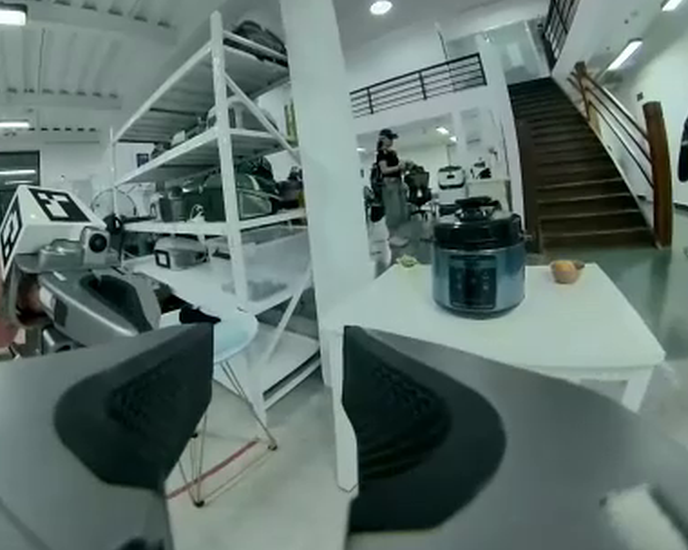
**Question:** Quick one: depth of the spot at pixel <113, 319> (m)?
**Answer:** It's 0.14 m away.

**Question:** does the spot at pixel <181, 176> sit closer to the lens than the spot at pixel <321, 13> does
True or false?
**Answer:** false

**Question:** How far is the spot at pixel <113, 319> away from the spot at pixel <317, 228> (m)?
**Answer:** About 1.28 m.

